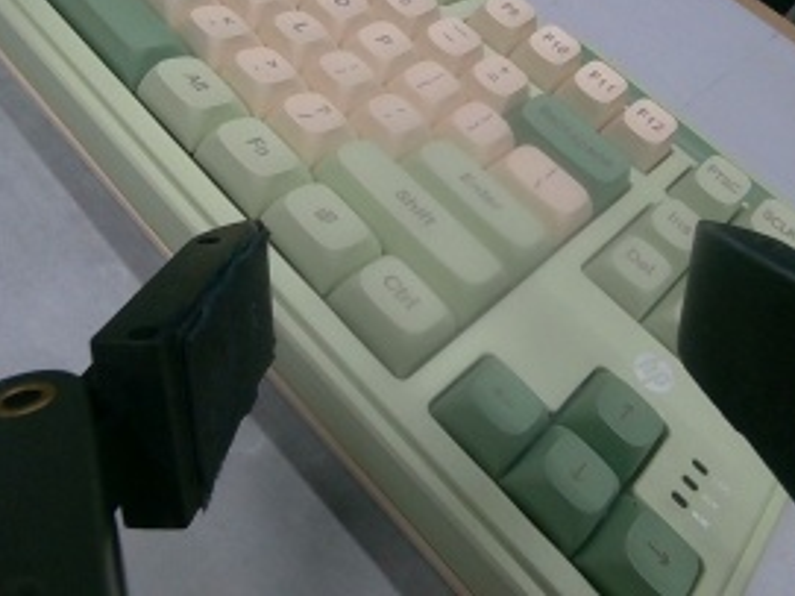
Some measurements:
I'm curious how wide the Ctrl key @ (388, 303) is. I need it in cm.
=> 2.2 centimeters
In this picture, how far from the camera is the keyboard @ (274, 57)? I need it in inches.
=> 6.4 inches
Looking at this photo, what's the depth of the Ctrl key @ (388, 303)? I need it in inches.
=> 5.0 inches
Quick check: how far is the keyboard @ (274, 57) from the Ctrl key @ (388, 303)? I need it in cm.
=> 7.6 centimeters
